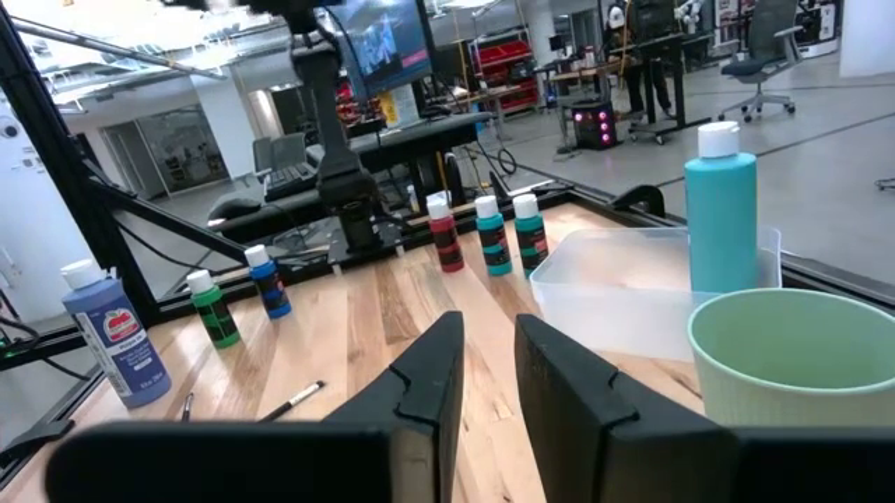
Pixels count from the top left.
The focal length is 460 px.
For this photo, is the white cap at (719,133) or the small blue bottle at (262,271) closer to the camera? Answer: white cap
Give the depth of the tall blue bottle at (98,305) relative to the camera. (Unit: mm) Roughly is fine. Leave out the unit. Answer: 455
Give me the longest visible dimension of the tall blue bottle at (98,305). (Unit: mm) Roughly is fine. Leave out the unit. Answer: 166
